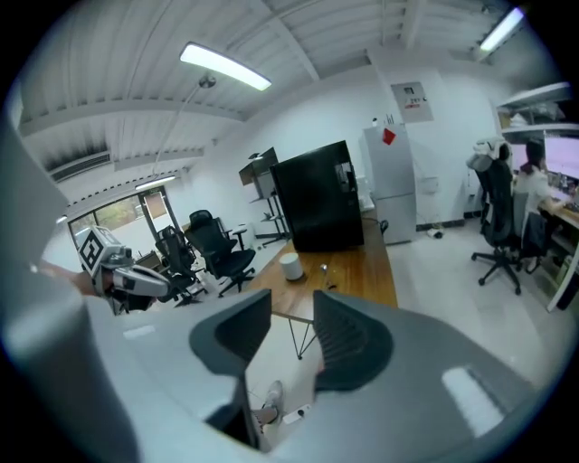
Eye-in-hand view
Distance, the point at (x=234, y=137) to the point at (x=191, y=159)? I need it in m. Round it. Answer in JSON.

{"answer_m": 2.1}

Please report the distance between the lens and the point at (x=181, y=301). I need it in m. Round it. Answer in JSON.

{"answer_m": 1.5}

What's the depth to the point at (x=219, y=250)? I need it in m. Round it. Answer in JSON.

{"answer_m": 1.8}

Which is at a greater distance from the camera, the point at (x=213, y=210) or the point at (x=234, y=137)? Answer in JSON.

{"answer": "point at (x=213, y=210)"}

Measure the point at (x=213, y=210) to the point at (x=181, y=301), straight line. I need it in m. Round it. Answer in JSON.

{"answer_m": 3.0}

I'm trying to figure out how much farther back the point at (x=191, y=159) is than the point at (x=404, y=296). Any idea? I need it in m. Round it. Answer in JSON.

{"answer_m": 2.7}

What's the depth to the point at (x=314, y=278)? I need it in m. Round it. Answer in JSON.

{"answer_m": 0.5}

